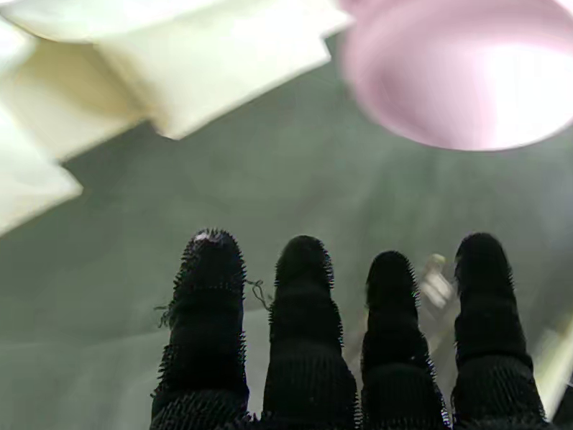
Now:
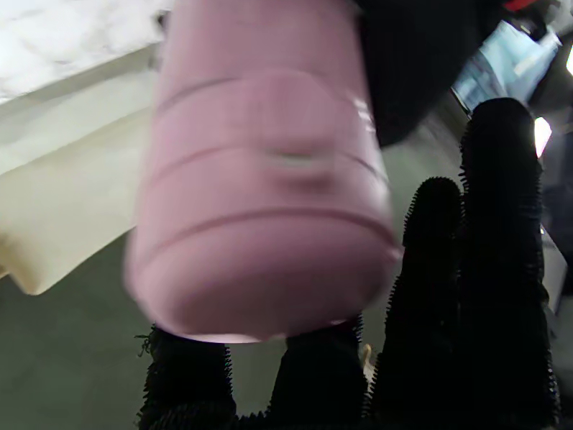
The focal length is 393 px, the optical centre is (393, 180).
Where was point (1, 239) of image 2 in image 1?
[149, 85]
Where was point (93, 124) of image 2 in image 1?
out of view
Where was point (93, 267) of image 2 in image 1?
[217, 126]
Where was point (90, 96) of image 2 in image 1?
out of view
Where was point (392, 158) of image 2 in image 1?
hidden
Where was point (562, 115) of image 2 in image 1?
out of view
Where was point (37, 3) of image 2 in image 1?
out of view
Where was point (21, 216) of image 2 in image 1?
[165, 67]
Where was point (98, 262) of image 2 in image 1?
[222, 122]
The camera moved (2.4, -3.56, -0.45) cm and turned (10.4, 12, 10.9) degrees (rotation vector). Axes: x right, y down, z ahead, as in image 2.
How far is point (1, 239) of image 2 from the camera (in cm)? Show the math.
In image 1: (149, 85)
Lens distortion: too large to triangulate
Depth ≈ 46.5 cm
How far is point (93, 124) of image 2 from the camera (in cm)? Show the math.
In image 1: out of view, so can't triangulate
Depth ≈ 56.1 cm
